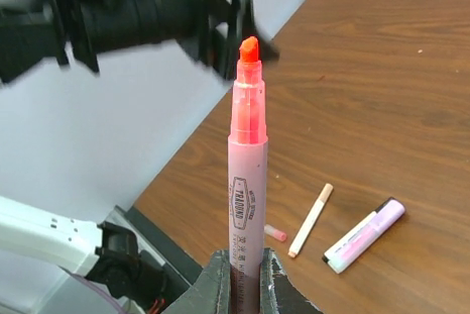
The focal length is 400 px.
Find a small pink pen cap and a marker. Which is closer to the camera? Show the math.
Small pink pen cap: at (283, 238), depth ≈ 58.3 cm
Marker: at (350, 246), depth ≈ 50.1 cm
Comparison: 50.1 < 58.3
Closer to the camera: marker
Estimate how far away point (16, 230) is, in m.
0.496
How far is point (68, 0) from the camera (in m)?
0.329
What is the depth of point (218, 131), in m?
0.835
